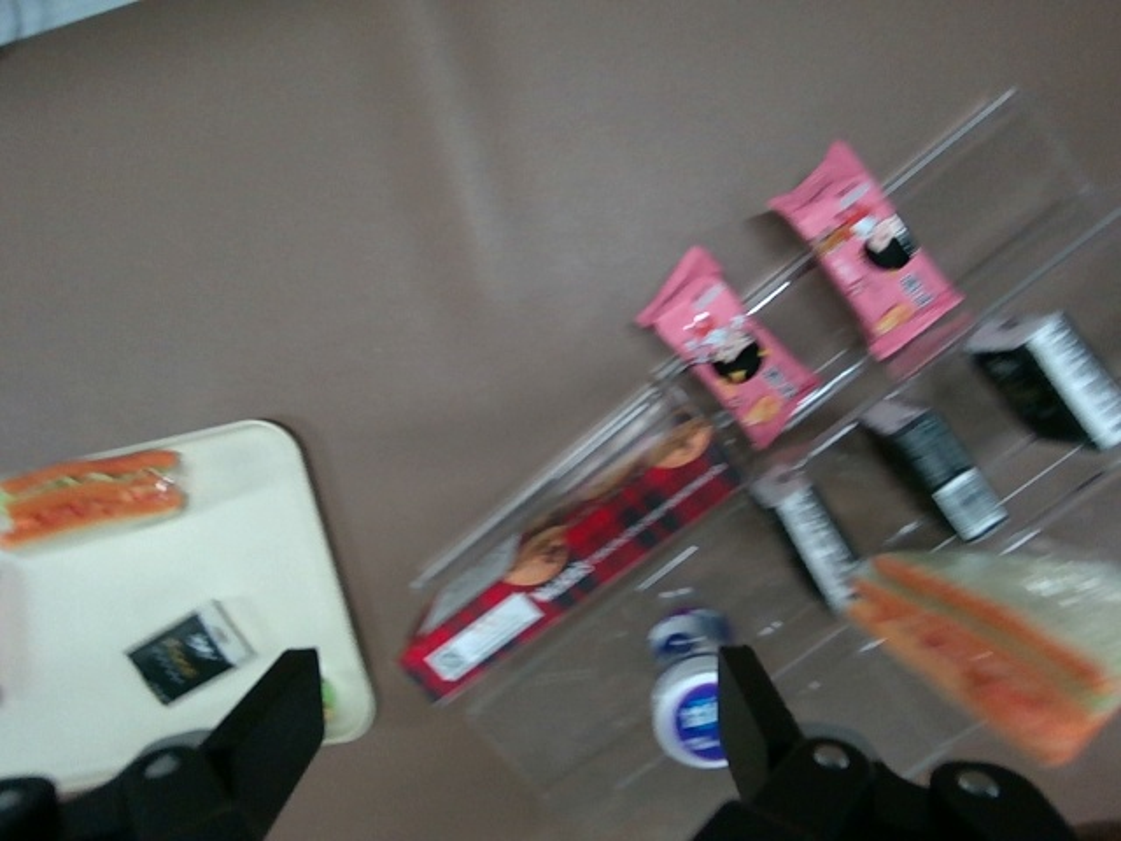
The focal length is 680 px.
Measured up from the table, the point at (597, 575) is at 11.2 centimeters.
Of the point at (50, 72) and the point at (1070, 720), the point at (50, 72) is lower.
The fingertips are 34.3 centimeters off the table.
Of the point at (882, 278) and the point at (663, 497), the point at (663, 497) is higher.
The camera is 48.7 centimeters above the table.
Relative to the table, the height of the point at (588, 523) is 11.3 centimeters.
